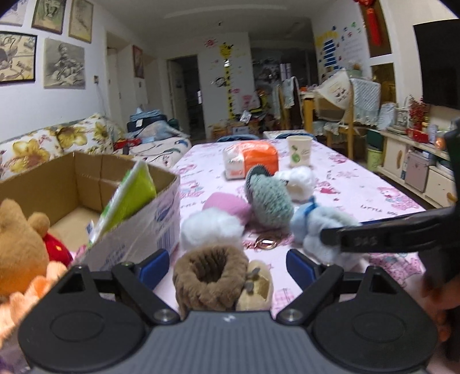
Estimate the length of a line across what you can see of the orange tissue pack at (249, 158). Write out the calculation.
Actual span: about 11.4 cm
Edge pixels: (224, 161), (277, 156)
Span in the image = sqrt((277 - 224)^2 + (161 - 156)^2) = 53 px
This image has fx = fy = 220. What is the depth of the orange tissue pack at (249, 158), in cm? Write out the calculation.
Distance from the camera = focal length * actual span / span in the image = 220 * 11.4 / 53 = 47.3 cm
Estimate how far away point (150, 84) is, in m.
2.875
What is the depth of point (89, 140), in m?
1.067
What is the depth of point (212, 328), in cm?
5.4
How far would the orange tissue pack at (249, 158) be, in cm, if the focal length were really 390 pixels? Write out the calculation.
Distance from the camera = focal length * actual span / span in the image = 390 * 11.4 / 53 = 83.9 cm
